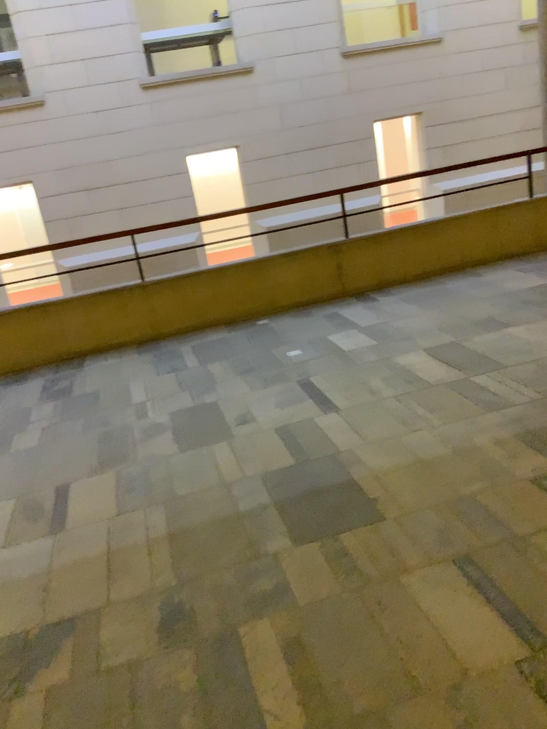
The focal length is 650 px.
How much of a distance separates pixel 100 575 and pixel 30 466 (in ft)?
4.11

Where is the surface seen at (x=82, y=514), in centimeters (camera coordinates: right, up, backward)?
(-83, -65, -283)

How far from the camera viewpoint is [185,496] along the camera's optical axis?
2838mm

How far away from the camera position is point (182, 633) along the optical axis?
2.02 metres

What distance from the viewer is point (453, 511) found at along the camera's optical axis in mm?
2372

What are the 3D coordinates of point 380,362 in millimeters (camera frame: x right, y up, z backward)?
(655, 10, -3970)

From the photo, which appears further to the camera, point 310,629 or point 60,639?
point 60,639

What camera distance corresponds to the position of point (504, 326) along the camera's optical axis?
4236 millimetres

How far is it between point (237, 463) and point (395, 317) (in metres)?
2.30

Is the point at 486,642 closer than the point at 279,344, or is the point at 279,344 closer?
the point at 486,642

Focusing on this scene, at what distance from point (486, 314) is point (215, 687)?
11.4ft

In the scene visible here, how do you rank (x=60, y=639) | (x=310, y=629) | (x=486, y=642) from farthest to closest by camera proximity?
(x=60, y=639)
(x=310, y=629)
(x=486, y=642)

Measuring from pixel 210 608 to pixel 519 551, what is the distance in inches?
40.2

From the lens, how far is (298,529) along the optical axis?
8.02 ft

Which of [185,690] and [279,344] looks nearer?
[185,690]

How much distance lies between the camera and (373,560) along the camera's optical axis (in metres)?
2.19

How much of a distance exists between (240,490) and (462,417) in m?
1.11

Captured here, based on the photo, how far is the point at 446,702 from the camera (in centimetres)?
161

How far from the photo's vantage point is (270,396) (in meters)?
3.76

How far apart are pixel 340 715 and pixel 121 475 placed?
1.79 m

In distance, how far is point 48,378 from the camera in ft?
16.1

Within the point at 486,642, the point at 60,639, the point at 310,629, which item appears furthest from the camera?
the point at 60,639

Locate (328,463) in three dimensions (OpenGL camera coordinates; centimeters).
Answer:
(25, -44, -290)
